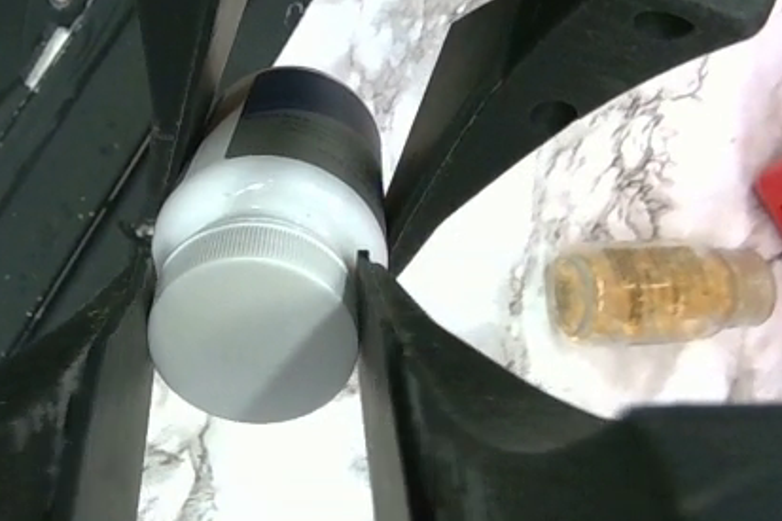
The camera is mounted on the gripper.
Input: to reach the small bottle at <625, 290> do the jaws go right?
Output: Yes
Input: How far is it from the fingertips to the white bottle at <267, 220>?
Output: 1.9 centimeters
Input: How much more forward travel do the fingers need to be level with the small bottle at <625, 290>?
Output: 9.9 centimeters
Input: Guess how far the round white cap is from the lens.
Output: 13.2 centimeters
